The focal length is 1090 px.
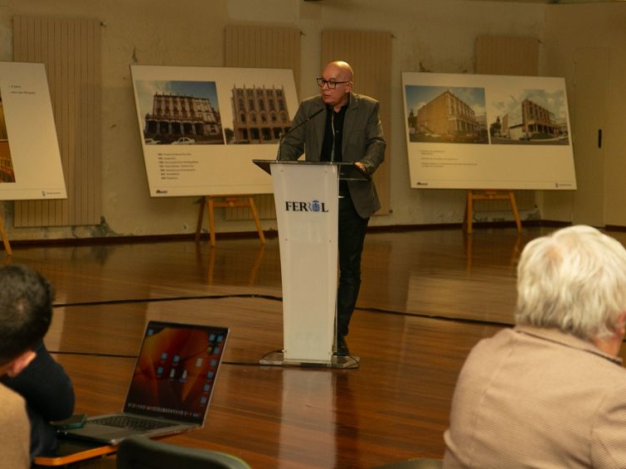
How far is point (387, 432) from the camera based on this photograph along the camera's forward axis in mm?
4660

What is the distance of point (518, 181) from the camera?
14469 millimetres

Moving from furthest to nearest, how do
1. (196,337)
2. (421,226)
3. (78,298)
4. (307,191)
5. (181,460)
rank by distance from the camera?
1. (421,226)
2. (78,298)
3. (307,191)
4. (196,337)
5. (181,460)

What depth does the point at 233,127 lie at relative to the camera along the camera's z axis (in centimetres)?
1262

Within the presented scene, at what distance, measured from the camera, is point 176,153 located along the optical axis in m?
12.2

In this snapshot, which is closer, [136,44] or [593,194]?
[136,44]

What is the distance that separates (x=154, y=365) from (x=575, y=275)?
1602mm

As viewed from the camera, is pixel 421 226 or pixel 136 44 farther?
pixel 421 226

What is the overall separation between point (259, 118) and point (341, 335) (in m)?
6.94

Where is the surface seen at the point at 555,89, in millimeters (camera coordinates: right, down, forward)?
(3334, -1993, 14983)

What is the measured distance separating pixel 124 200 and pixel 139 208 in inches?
8.0

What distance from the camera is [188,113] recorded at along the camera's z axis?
40.6 feet

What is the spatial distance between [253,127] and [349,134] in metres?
6.80

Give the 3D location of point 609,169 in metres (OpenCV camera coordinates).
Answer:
(4.14, -0.91, 15.21)

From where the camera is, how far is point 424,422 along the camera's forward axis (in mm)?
4838

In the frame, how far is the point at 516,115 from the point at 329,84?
30.3ft

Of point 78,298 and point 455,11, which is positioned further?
point 455,11

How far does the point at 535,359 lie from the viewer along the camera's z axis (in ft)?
6.39

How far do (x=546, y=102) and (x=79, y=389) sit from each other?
10.8 m

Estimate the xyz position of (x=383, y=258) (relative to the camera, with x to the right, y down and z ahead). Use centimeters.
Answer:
(72, 25, 1109)

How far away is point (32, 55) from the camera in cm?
1175

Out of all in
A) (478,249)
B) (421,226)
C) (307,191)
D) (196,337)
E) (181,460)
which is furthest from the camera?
(421,226)

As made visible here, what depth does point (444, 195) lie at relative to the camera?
49.5 feet
